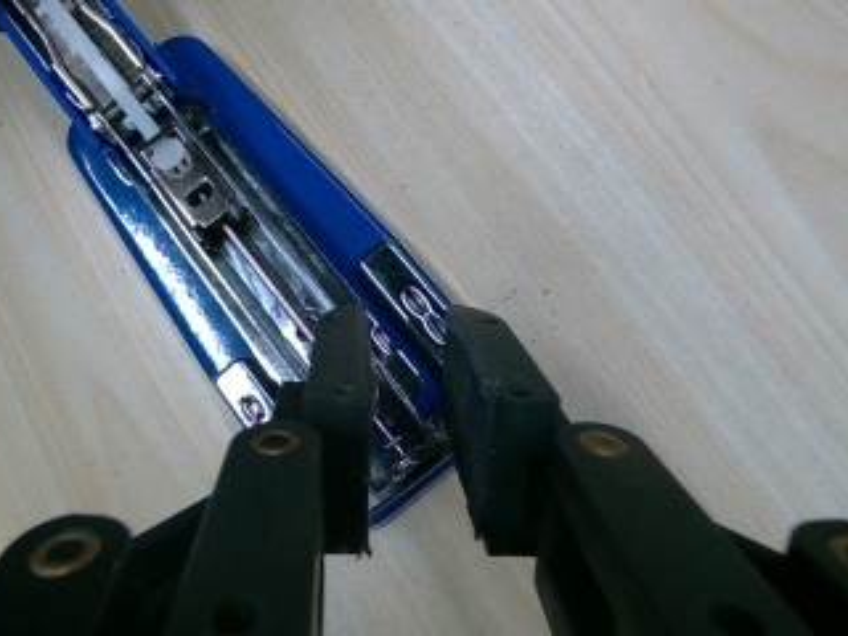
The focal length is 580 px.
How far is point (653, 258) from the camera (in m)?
0.138
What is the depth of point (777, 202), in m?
0.136
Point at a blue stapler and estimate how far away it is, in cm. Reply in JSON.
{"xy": [258, 245], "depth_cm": 12.9}
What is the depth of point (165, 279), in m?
0.142
